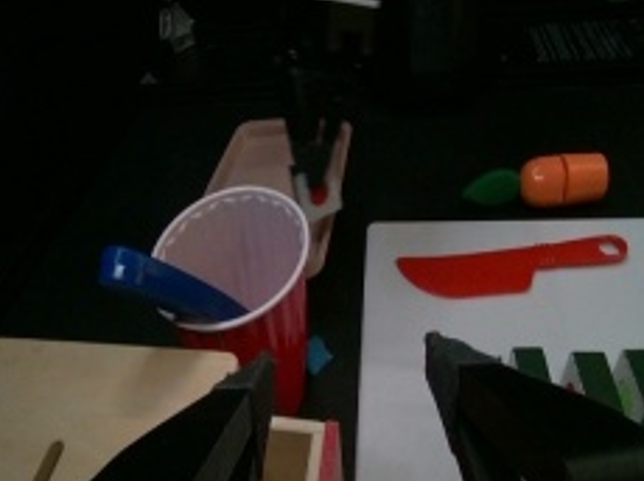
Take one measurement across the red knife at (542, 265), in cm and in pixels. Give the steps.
Physical size ≈ 17.2 cm
Edge pixels: (409, 281), (626, 256)
Size in pixels = sqrt((626 - 409)^2 + (281 - 256)^2) = 218 px
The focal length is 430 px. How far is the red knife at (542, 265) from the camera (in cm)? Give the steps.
Distance = focal length * physical size / size in pixels = 430 * 17.2 / 218 = 33.9 cm
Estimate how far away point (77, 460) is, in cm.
17.9
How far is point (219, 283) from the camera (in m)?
0.293
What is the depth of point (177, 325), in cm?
21.7
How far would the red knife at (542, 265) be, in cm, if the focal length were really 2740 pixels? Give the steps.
Distance = focal length * physical size / size in pixels = 2740 * 17.2 / 218 = 216.2 cm
